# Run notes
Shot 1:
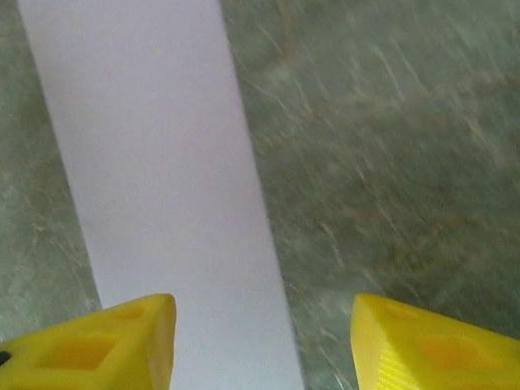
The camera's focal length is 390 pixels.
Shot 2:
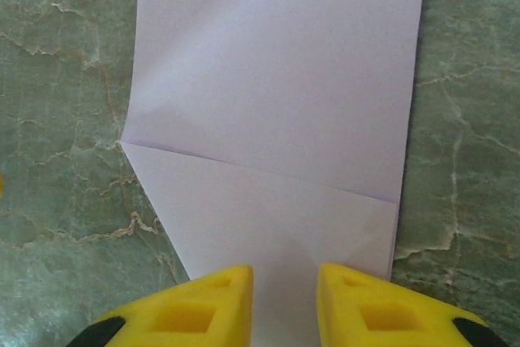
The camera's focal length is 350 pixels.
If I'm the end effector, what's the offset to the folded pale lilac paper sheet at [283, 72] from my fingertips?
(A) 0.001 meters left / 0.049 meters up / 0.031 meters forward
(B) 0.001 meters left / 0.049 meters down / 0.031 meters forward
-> A
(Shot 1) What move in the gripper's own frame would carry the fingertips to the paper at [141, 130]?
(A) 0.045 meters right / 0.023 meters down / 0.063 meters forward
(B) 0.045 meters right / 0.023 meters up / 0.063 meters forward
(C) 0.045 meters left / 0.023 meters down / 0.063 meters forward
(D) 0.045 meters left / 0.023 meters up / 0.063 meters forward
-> D
